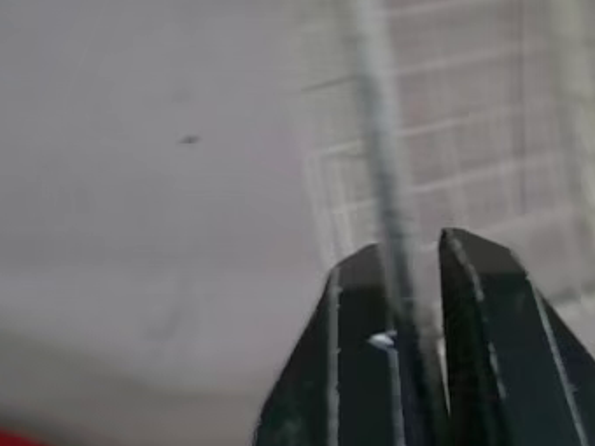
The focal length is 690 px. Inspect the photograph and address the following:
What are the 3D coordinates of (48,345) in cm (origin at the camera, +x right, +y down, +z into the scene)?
(-5.8, 2.8, 16.7)

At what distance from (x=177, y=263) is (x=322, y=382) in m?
0.108

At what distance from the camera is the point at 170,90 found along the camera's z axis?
0.165 m

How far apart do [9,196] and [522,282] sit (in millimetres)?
126

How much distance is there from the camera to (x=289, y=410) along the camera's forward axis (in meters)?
0.065

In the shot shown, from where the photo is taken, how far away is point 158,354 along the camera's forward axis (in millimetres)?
171

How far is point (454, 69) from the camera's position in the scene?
178 mm

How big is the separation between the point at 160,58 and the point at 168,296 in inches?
2.23

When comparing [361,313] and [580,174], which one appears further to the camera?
[580,174]

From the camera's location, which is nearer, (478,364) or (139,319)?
(478,364)

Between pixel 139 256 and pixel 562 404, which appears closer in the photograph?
pixel 562 404

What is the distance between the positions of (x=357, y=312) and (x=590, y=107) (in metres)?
0.142

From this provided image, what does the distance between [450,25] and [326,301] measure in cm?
12.2

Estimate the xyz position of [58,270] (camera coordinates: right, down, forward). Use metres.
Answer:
(-0.055, 0.011, 0.166)

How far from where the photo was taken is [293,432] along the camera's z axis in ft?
0.207

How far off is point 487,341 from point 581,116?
14.0 cm

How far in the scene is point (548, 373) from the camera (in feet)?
0.215

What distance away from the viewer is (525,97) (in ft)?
0.601

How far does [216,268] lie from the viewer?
0.171m

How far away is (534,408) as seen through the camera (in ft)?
0.204

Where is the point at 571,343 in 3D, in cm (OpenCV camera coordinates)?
(2.8, 1.2, 6.8)
